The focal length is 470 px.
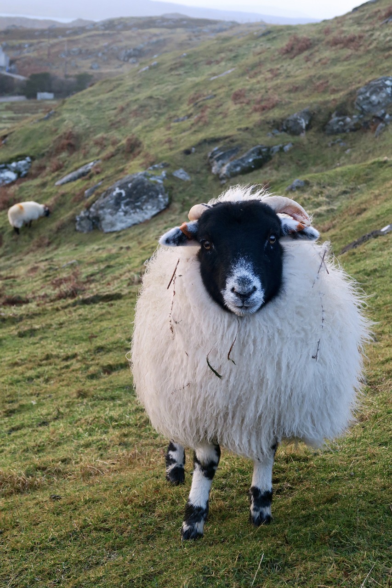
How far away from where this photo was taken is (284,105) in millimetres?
26188

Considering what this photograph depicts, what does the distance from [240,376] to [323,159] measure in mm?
20948

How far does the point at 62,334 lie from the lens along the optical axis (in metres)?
13.2

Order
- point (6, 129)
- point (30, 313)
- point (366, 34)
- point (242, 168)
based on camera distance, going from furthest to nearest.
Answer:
point (6, 129)
point (366, 34)
point (242, 168)
point (30, 313)

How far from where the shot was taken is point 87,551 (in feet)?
14.4

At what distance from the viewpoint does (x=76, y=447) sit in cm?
712

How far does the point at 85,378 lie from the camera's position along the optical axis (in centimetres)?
1015

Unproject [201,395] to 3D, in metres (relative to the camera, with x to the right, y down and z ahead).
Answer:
(0.05, 0.92, 4.21)

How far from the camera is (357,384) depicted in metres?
4.86

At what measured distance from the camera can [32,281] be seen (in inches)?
763

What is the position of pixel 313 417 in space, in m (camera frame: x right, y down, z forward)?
(1.09, 1.15, 4.34)

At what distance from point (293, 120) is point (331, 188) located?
24.3ft

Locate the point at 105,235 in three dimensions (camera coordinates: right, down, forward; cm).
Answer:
(-477, -308, 2452)

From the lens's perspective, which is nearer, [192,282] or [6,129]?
[192,282]

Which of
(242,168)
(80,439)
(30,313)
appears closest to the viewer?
(80,439)

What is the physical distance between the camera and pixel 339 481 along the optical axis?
4.77 metres

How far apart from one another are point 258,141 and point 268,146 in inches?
32.4

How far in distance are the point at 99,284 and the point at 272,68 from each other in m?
23.6

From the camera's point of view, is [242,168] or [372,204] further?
[242,168]

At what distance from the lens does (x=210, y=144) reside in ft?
86.4

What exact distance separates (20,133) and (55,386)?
34.5 metres

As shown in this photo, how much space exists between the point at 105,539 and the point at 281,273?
307 cm

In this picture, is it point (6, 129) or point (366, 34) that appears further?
point (6, 129)
